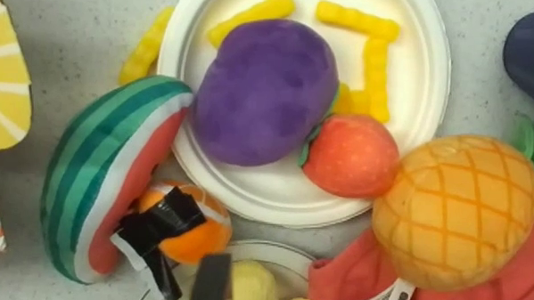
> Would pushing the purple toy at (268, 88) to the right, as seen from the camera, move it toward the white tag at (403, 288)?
yes
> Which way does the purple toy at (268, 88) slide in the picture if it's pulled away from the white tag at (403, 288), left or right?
left
